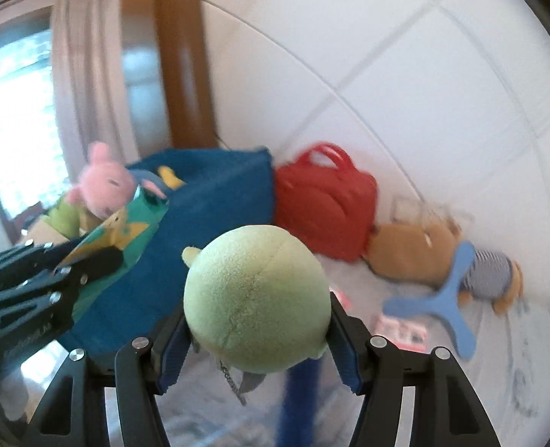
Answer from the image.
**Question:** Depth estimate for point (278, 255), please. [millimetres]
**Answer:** approximately 91 mm

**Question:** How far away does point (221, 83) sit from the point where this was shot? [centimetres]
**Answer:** approximately 68.4 cm

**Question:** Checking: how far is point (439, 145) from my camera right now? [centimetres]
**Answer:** approximately 45.2 cm

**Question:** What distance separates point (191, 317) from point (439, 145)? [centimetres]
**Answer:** approximately 62.2 cm

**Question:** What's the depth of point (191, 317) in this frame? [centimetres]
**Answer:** approximately 8.3 cm

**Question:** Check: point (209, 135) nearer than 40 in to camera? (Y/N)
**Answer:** Y

